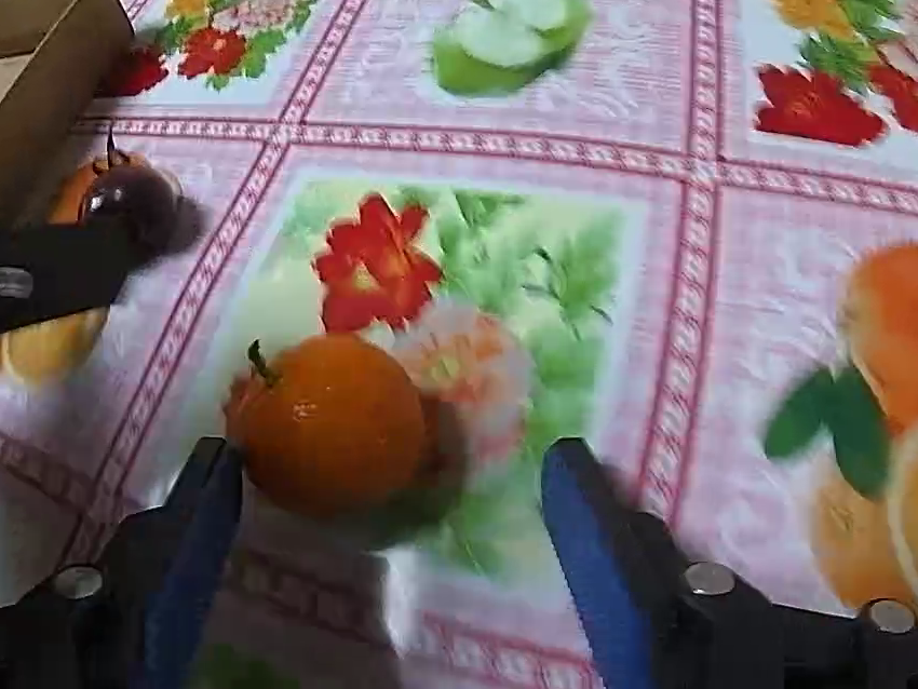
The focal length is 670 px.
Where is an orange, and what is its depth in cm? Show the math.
Pixel: (331, 440)
Opposite edges: (249, 470), (414, 384)
Apparent size = √((414 − 249)² + (470 − 384)²) = 186 px
Physical size ≈ 3.5 cm
Depth = focal length × physical size ÷ apparent size = 670 × 3.5 ÷ 186 = 12.6 cm
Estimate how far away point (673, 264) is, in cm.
14.2
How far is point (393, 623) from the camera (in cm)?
11.8
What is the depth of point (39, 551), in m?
0.14
